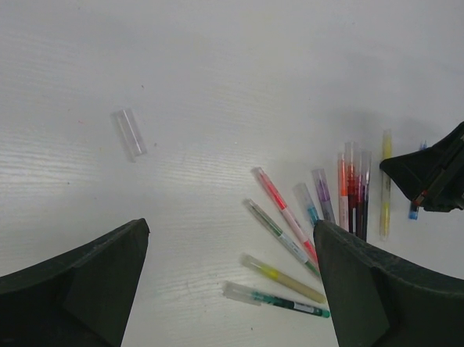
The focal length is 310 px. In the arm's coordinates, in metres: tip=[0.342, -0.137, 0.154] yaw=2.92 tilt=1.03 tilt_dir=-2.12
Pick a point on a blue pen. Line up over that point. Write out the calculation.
Blue pen: pixel (301, 191)
Spot straight below the gripper: (161, 218)
Error right in the image ≈ 0.158 m
Error up in the image ≈ 0.027 m
Image right, in the arm's axes = (cos(yaw), sin(yaw)) = (cos(2.92), sin(2.92)) = (-0.976, 0.220)
Image up, in the arm's axes = (-sin(yaw), cos(yaw)) = (-0.220, -0.976)
Move = error right · image right + error up · image up = 0.158 · (-0.976, 0.220) + 0.027 · (-0.220, -0.976) = (-0.160, 0.008) m
Target = tip + move = (0.342, -0.137) + (-0.160, 0.008) = (0.182, -0.129) m
Length of the move = √((-0.160)² + 0.008²) = 0.160 m
Lined up to begin with (within 0.02 m)? 0.160 ≥ 0.02, so no
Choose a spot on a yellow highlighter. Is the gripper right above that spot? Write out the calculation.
Yellow highlighter: pixel (248, 261)
Spot straight below the gripper: (161, 218)
Error right in the image ≈ 0.089 m
Error up in the image ≈ -0.046 m
Image right, in the arm's axes = (cos(yaw), sin(yaw)) = (cos(2.92), sin(2.92)) = (-0.976, 0.220)
Image up, in the arm's axes = (-sin(yaw), cos(yaw)) = (-0.220, -0.976)
Move = error right · image right + error up · image up = 0.089 · (-0.976, 0.220) + (-0.046) · (-0.220, -0.976) = (-0.077, 0.064) m
Target = tip + move = (0.342, -0.137) + (-0.077, 0.064) = (0.265, -0.073) m
Length of the move = √((-0.077)² + 0.064²) = 0.100 m
Lined up (within 0.02 m)? 0.100 ≥ 0.02, so no
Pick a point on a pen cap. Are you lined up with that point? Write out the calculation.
Pen cap: pixel (319, 173)
Spot straight below the gripper: (161, 218)
Error right in the image ≈ 0.184 m
Error up in the image ≈ 0.049 m
Image right, in the arm's axes = (cos(yaw), sin(yaw)) = (cos(2.92), sin(2.92)) = (-0.976, 0.220)
Image up, in the arm's axes = (-sin(yaw), cos(yaw)) = (-0.220, -0.976)
Move = error right · image right + error up · image up = 0.184 · (-0.976, 0.220) + 0.049 · (-0.220, -0.976) = (-0.190, -0.007) m
Target = tip + move = (0.342, -0.137) + (-0.190, -0.007) = (0.152, -0.144) m
Length of the move = √((-0.190)² + (-0.007)²) = 0.190 m
Lined up (within 0.02 m)? 0.190 ≥ 0.02, so no
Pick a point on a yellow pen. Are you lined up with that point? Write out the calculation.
Yellow pen: pixel (386, 134)
Spot straight below the gripper: (161, 218)
Error right in the image ≈ 0.305 m
Error up in the image ≈ 0.110 m
Image right, in the arm's axes = (cos(yaw), sin(yaw)) = (cos(2.92), sin(2.92)) = (-0.976, 0.220)
Image up, in the arm's axes = (-sin(yaw), cos(yaw)) = (-0.220, -0.976)
Move = error right · image right + error up · image up = 0.305 · (-0.976, 0.220) + 0.110 · (-0.220, -0.976) = (-0.322, -0.040) m
Target = tip + move = (0.342, -0.137) + (-0.322, -0.040) = (0.020, -0.177) m
Length of the move = √((-0.322)² + (-0.040)²) = 0.324 m
Lined up (within 0.02 m)? 0.324 ≥ 0.02, so no
